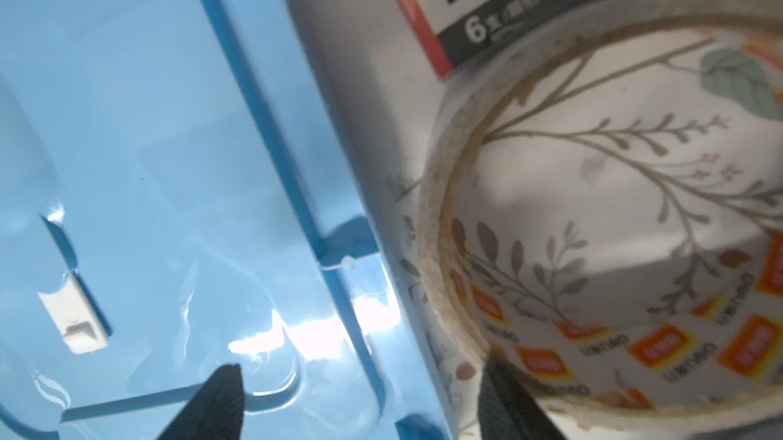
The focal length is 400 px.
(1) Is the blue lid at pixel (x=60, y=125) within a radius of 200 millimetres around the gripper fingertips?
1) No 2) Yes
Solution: 2) Yes
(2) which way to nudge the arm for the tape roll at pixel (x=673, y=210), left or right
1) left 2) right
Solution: 2) right
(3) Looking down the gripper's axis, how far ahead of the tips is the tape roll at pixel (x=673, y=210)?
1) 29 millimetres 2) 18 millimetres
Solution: 2) 18 millimetres
